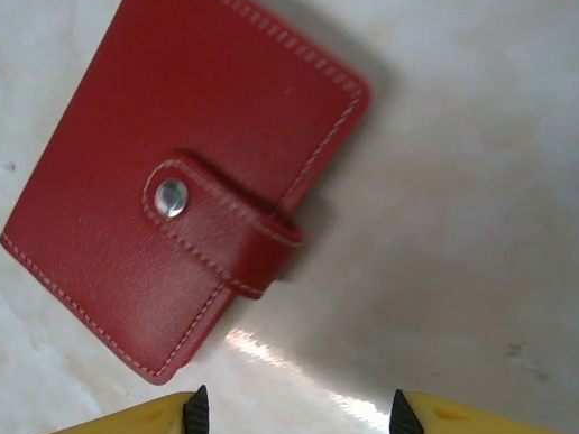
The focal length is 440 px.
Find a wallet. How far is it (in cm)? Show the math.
Location: (208, 116)
Edges: (98, 338), (269, 12)
Size in pixels = sqrt((269 - 98)^2 + (338 - 12)^2) = 368 px
Real size: about 10.4 cm
Distance from the camera = focal length * real size / size in pixels = 440 * 10.4 / 368 = 12.4 cm
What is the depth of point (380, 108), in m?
0.116
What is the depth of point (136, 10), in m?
0.118
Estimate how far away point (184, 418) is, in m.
0.078
